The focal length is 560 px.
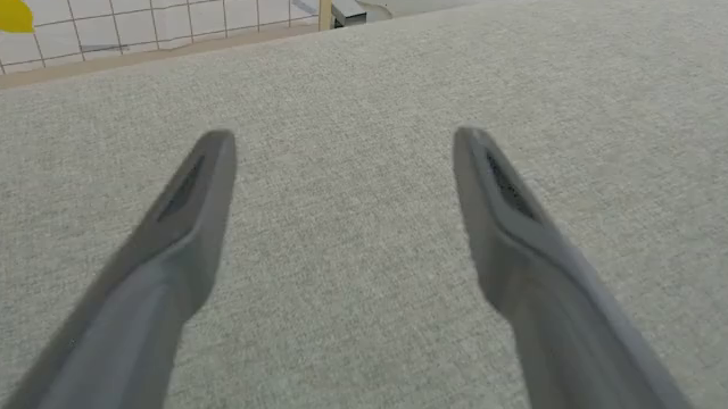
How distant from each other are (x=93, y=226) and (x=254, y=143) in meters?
0.063

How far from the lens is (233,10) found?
75.6cm

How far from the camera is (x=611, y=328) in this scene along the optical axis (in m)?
0.073

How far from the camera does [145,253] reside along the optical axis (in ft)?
0.256

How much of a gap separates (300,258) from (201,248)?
0.280ft

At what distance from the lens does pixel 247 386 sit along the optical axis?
0.140 metres

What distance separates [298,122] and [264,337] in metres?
0.096

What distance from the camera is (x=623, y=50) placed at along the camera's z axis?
278 millimetres

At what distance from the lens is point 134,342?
0.069 meters

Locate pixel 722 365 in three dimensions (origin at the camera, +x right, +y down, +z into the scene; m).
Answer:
(0.093, 0.041, 0.158)

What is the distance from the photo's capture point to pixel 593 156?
0.214 metres

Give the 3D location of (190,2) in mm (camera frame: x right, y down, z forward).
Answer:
(-239, -277, 718)

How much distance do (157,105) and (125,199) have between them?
5.8cm

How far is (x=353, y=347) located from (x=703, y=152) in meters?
0.160

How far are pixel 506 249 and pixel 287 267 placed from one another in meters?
0.092

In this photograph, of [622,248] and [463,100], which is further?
[463,100]

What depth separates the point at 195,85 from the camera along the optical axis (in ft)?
0.767

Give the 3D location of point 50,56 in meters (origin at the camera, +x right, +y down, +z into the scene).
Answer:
(-0.417, -0.194, 0.685)

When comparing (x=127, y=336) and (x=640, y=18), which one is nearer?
(x=127, y=336)

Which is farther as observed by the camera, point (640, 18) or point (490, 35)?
point (640, 18)

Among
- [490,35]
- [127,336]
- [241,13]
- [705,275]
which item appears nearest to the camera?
[127,336]

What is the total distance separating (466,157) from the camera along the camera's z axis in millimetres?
102

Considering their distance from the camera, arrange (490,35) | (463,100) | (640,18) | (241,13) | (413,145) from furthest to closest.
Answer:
(241,13), (640,18), (490,35), (463,100), (413,145)
